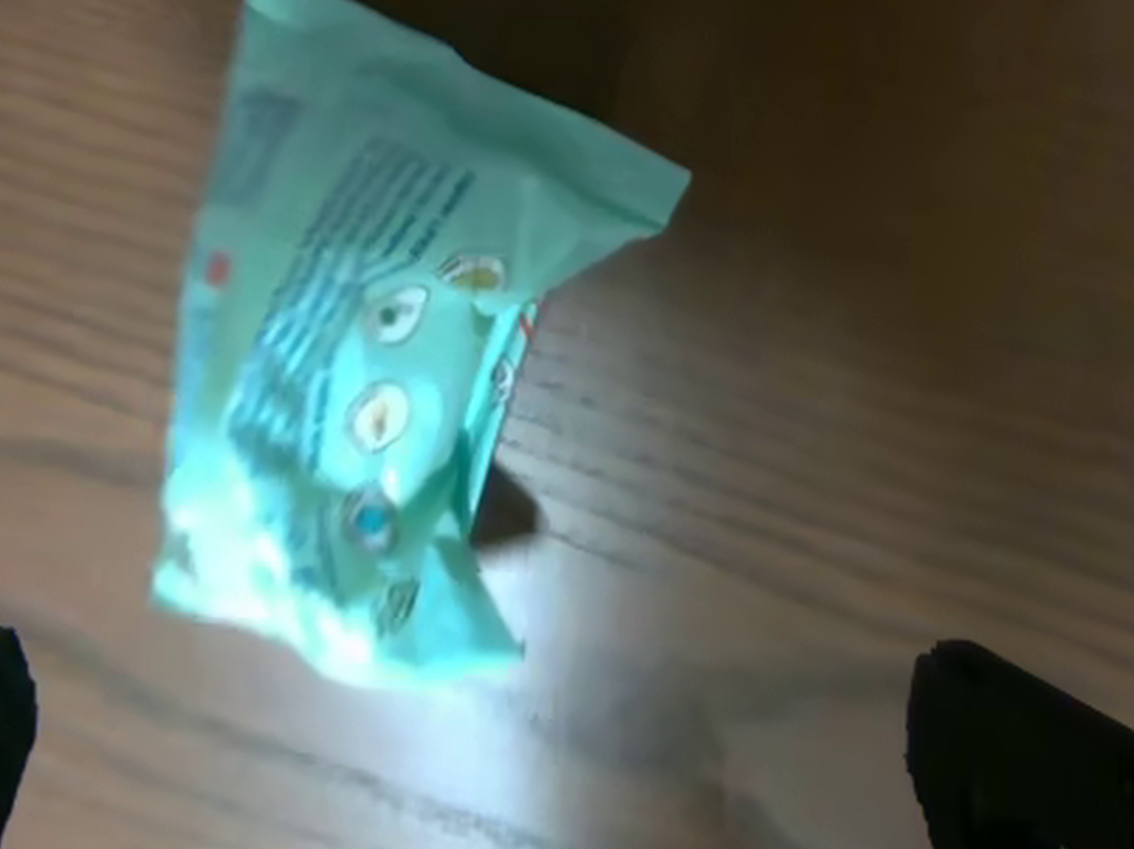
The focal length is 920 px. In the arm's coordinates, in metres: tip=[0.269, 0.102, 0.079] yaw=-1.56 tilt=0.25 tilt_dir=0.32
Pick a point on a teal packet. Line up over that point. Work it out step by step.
Teal packet: at (376, 387)
Going straight down, the gripper lands at: (496, 447)
Error right in the image ≈ -0.019 m
Error up in the image ≈ 0.015 m
Image right, in the arm's axes = (cos(yaw), sin(yaw)) = (cos(-1.56), sin(-1.56)) = (0.011, -1.000)
Image up, in the arm's axes = (-sin(yaw), cos(yaw)) = (1.000, 0.011)
Move = error right · image right + error up · image up = -0.019 · (0.011, -1.000) + 0.015 · (1.000, 0.011) = (0.015, 0.019) m
New position = tip + move = (0.269, 0.102) + (0.015, 0.019) = (0.284, 0.121) m
Distance to move = √(0.015² + 0.019²) = 0.024 m
Already lined up (within 0.02 m)? 0.024 ≥ 0.02, so no
